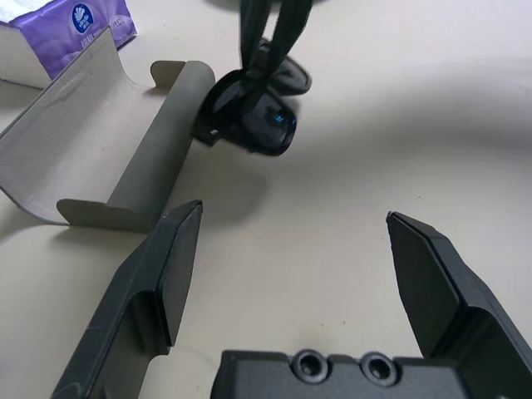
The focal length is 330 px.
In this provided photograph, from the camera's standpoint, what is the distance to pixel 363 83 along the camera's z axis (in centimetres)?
29.4

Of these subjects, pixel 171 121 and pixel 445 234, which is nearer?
pixel 445 234

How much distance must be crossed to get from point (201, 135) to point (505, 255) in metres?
0.19

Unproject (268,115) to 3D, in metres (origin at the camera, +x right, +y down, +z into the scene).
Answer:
(0.002, -0.050, 0.191)

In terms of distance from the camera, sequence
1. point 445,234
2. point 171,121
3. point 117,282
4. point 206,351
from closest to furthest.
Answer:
point 117,282, point 206,351, point 445,234, point 171,121

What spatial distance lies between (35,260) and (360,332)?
192 mm

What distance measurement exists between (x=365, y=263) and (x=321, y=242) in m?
0.03

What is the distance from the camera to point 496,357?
7.2 cm

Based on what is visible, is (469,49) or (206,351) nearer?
(206,351)

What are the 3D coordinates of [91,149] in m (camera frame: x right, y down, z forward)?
(-0.134, -0.040, 0.251)

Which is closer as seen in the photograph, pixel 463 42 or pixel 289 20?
pixel 289 20

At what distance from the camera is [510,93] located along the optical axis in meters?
0.27

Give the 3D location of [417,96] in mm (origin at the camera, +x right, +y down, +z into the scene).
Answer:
(130, -89, 278)

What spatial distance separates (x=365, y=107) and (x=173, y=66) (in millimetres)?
167

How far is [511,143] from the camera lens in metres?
0.24

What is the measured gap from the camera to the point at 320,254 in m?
0.19

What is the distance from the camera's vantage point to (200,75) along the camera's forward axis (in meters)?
0.27

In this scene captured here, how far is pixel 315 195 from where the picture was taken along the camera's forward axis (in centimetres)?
21.8

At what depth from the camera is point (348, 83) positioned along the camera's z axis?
0.968 feet

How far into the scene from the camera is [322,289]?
177mm

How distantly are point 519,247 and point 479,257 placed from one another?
26 mm

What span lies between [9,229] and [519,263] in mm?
310

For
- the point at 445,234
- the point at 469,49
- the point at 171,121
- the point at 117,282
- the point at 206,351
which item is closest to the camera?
the point at 117,282
